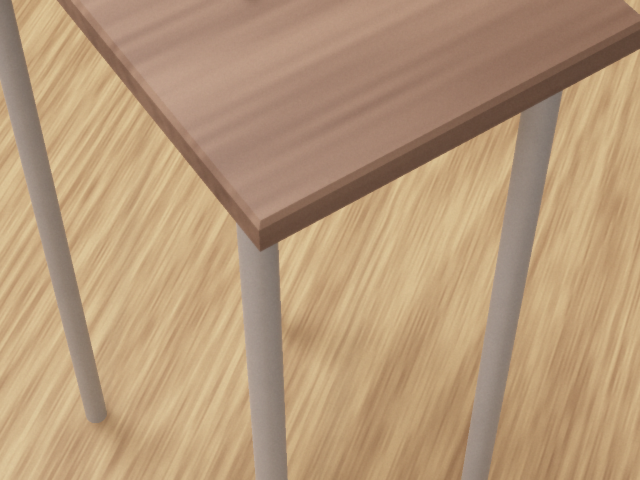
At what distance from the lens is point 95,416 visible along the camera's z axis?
530mm

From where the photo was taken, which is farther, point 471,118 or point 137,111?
point 137,111

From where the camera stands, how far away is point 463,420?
21.02 inches

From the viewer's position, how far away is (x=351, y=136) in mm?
257

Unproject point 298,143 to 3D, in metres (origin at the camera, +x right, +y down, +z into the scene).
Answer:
(-0.004, -0.017, 0.256)

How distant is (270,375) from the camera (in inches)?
12.19

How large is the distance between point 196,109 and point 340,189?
0.101 feet

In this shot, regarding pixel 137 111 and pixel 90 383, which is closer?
pixel 90 383

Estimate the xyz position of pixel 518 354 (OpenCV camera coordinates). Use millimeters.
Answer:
(75, 43, 551)

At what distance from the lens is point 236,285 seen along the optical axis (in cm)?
57.0

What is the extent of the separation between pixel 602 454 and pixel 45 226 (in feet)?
0.717

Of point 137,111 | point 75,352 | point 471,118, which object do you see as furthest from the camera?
point 137,111

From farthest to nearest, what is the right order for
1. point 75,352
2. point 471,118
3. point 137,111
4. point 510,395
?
point 137,111, point 510,395, point 75,352, point 471,118

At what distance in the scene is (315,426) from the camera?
532 mm

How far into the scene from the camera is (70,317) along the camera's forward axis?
47.8cm

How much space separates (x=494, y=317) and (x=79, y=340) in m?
0.177

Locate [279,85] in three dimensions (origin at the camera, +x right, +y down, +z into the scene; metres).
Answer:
(-0.007, -0.028, 0.264)

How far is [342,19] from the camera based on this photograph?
0.900 ft

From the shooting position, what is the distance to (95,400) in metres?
0.521

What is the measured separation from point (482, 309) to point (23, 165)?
0.696ft

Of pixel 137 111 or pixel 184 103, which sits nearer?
pixel 184 103

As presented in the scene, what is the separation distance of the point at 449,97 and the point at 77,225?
1.141 feet

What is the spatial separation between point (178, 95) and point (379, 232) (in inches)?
12.89
